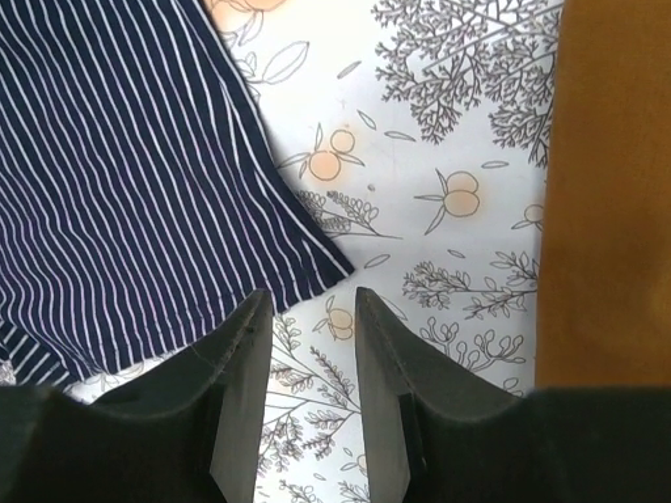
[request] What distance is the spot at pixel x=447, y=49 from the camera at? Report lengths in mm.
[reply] Approximately 150 mm
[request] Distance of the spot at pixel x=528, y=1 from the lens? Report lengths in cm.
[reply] Approximately 13.9 cm
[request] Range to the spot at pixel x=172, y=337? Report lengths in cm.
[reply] Approximately 23.2 cm
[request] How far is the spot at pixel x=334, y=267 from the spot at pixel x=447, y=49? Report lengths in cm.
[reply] Approximately 8.3 cm
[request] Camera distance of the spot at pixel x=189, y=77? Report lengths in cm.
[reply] Approximately 18.1 cm
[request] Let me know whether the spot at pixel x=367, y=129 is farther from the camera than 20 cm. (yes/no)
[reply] No
